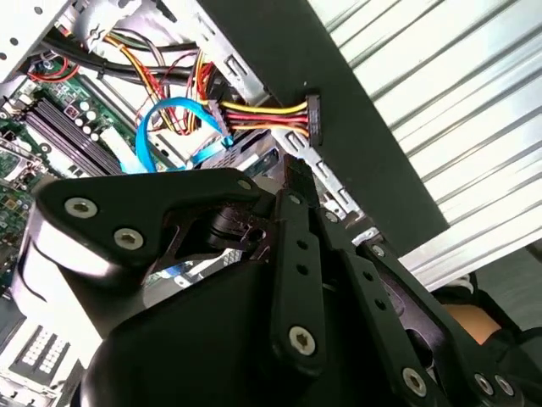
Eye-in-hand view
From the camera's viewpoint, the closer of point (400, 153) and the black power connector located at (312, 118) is the black power connector located at (312, 118).
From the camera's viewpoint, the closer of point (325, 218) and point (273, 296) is point (273, 296).
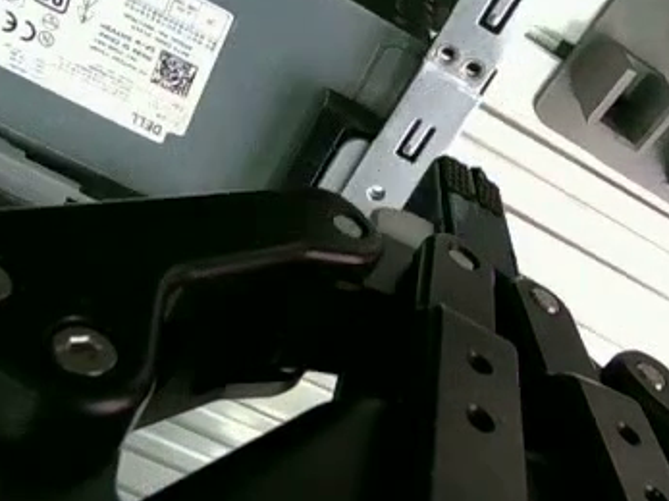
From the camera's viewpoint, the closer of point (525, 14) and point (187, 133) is point (525, 14).
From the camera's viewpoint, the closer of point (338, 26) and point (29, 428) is point (29, 428).
